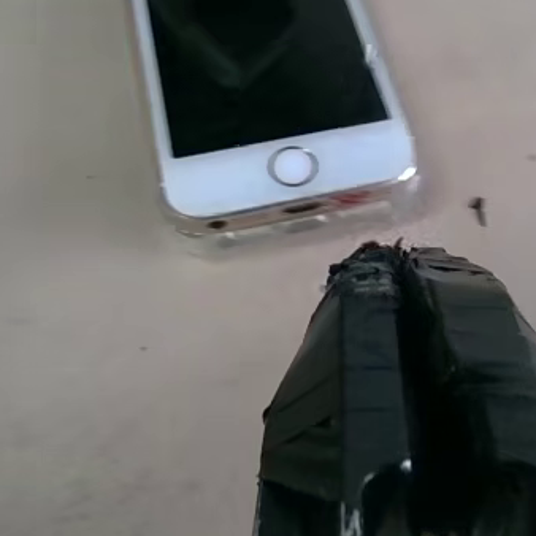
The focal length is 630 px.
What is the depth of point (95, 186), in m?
0.154
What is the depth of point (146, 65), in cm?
15.7
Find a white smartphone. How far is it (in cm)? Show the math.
Position in the image: (279, 119)
Edge pixels: (140, 51), (365, 14)
Span in the image = sqrt((365 - 140)**2 + (51 - 14)**2) = 228 px
True span ~ 6.1 cm
Depth = focal length * true span / span in the image = 630 * 6.1 / 228 = 16.9 cm
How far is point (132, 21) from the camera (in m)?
0.164
